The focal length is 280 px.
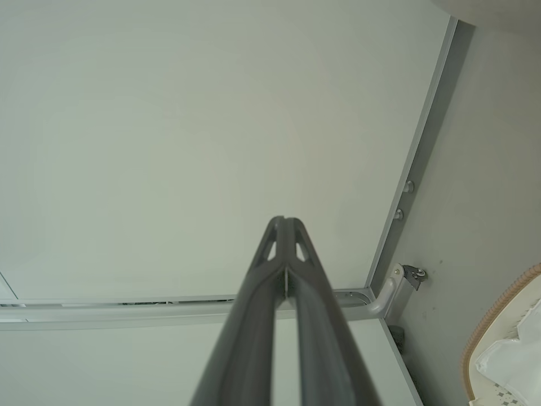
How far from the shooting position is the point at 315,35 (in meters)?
0.545

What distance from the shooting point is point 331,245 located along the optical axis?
2.772 ft

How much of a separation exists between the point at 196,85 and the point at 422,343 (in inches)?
34.50

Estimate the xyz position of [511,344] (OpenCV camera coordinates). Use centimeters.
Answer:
(35.4, 20.8, 38.3)

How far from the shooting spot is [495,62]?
51.7cm

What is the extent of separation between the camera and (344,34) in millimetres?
547

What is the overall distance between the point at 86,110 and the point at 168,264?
0.447 metres

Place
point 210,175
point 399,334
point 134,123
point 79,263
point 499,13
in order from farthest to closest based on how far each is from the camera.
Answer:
point 399,334, point 79,263, point 210,175, point 134,123, point 499,13

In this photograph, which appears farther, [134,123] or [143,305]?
[143,305]

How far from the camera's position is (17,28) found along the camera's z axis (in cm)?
47.5

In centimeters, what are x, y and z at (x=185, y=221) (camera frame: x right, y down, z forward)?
(-22.6, 4.9, 74.0)

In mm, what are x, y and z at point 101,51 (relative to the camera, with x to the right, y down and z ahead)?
(-320, -288, 516)

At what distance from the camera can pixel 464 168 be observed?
0.606m

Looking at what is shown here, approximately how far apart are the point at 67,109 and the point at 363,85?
626 mm

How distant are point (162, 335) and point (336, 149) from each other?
0.678m

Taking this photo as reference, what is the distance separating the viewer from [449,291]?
25.73 inches

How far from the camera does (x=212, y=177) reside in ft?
2.256

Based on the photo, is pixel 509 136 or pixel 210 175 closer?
pixel 509 136

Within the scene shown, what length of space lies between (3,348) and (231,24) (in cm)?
95.4

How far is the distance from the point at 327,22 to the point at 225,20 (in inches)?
7.84

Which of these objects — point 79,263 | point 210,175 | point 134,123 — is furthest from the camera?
point 79,263

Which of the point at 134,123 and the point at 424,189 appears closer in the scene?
the point at 134,123

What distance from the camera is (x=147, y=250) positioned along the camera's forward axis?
767 millimetres
